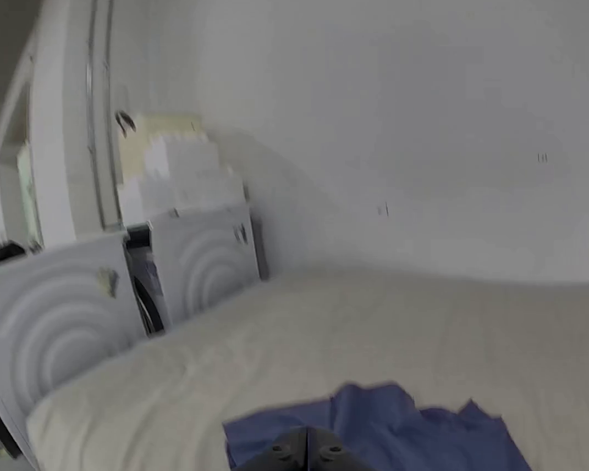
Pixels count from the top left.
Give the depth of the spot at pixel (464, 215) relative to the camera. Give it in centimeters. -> Approx. 108.5 cm
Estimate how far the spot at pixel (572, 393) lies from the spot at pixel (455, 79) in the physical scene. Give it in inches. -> Approx. 43.3 in
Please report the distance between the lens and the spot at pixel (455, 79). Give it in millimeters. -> Approx. 1009 mm
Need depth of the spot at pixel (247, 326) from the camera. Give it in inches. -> Approx. 32.6 in
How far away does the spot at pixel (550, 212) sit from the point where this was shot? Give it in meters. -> Approx. 0.898 m
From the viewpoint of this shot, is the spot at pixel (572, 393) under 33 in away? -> Yes
